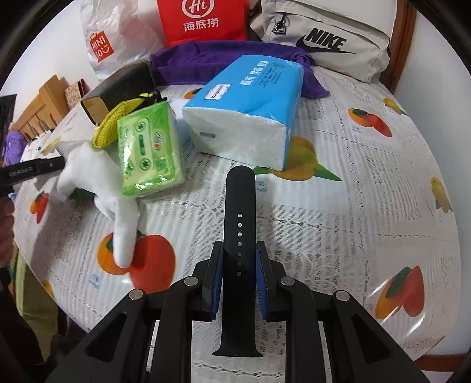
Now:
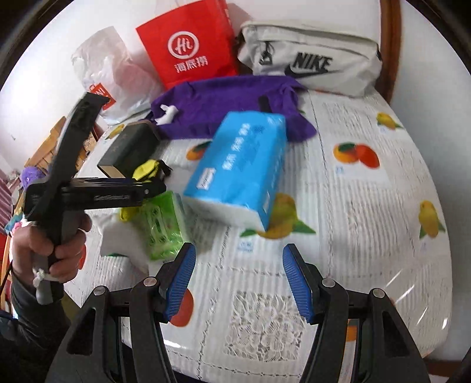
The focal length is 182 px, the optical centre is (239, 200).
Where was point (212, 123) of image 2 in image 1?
[219, 65]
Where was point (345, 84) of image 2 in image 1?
[355, 66]
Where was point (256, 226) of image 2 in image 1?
[272, 161]
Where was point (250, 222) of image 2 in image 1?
[268, 150]
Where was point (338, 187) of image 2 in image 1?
[356, 142]
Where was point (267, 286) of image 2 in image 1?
[287, 239]
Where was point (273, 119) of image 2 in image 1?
[293, 63]
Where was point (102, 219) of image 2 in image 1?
[70, 145]
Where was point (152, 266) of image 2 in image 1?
[121, 206]
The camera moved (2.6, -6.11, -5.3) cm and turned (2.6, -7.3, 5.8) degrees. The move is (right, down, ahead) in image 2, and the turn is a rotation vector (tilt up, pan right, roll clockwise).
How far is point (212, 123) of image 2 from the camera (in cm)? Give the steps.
Match in image 1: (219, 65)
Lens distortion: too large to triangulate
Estimated depth ≈ 28.7 cm
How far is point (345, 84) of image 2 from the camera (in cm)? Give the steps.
Match in image 1: (355, 66)
Lens distortion: too large to triangulate
Estimated depth ≈ 30.8 cm
